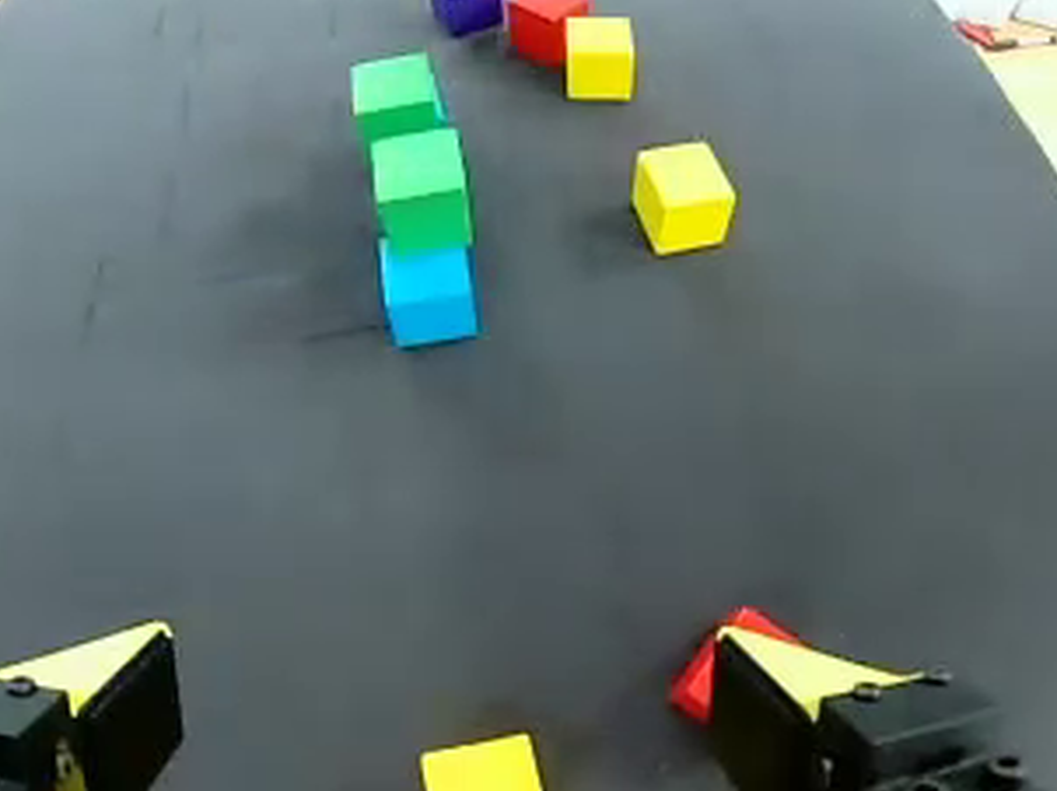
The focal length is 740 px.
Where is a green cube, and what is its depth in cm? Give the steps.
Pixel: (418, 169)
Opposite edges: (413, 135), (429, 249)
Size in pixels = √((429 − 413)² + (249 − 135)²) = 115 px
True size ≈ 4.1 cm
Distance from the camera = focal length × true size ÷ size in pixels = 740 × 4.1 ÷ 115 = 26.4 cm
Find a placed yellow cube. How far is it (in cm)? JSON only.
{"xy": [603, 57], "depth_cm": 30.7}
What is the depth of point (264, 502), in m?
0.255
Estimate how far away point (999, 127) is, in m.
0.302
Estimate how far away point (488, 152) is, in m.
0.321
